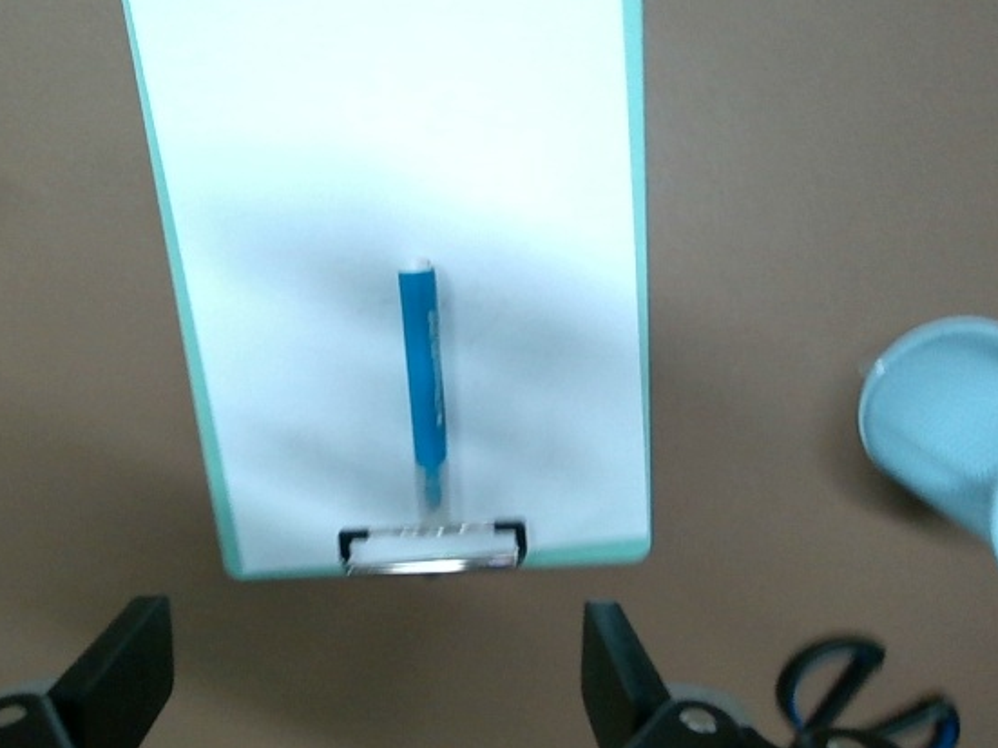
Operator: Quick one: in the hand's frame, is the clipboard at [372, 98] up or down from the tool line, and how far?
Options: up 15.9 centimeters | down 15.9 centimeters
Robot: up 15.9 centimeters
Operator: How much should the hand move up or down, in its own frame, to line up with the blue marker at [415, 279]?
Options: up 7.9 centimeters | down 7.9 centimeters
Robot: up 7.9 centimeters
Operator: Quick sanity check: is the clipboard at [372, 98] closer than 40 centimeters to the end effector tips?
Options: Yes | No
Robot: Yes
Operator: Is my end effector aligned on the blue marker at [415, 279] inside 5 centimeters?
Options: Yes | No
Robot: No
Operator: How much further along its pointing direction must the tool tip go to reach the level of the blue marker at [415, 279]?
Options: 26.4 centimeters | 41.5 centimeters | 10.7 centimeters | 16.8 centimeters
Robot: 16.8 centimeters
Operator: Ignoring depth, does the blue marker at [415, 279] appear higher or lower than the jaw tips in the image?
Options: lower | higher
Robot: higher
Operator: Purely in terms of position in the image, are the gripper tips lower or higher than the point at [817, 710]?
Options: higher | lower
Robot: higher
